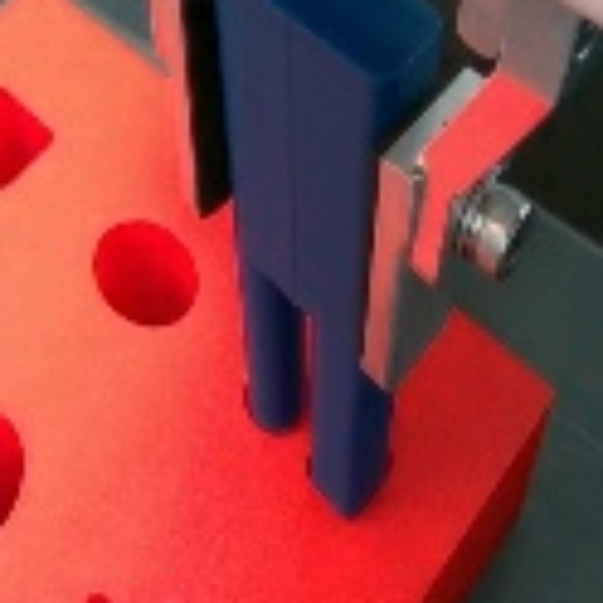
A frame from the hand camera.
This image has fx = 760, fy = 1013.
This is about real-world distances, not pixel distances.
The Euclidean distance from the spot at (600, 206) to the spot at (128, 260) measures 0.164 meters.
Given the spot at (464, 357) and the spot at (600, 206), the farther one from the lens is the spot at (600, 206).
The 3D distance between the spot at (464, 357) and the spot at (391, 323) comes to 0.081 meters.
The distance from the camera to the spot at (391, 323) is 0.130 meters.
